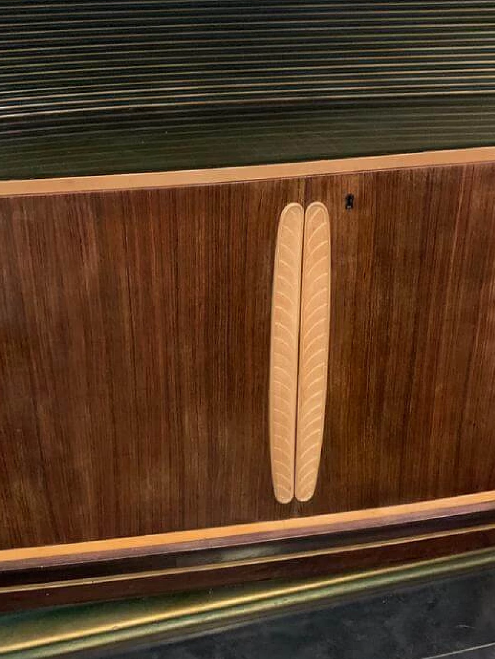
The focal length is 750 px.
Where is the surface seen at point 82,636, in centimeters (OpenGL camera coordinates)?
(-19, -35, -85)

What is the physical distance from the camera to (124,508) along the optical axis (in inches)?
29.9

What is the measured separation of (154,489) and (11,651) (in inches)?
10.6

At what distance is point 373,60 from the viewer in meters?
0.62

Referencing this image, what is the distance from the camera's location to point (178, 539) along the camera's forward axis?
787mm

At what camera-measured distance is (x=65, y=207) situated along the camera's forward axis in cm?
59

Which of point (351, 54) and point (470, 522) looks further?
point (470, 522)

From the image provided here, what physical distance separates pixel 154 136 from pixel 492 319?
0.38 metres

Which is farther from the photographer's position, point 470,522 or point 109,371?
point 470,522

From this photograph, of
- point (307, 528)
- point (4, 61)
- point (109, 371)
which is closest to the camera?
point (4, 61)

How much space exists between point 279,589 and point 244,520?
0.17 meters

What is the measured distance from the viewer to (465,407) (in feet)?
2.61

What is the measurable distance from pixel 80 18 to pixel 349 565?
25.0 inches

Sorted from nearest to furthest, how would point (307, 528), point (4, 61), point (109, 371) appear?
point (4, 61) < point (109, 371) < point (307, 528)

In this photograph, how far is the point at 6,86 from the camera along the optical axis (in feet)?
1.84

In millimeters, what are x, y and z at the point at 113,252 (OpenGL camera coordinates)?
(-112, 64, -623)

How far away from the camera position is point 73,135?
591 mm

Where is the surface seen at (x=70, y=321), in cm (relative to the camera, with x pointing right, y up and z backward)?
(-15, 1, -65)

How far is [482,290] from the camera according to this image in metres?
0.73

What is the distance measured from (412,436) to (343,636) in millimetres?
266

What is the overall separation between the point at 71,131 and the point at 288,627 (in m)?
0.62

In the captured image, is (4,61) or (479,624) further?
(479,624)

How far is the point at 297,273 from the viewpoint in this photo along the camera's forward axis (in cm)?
67
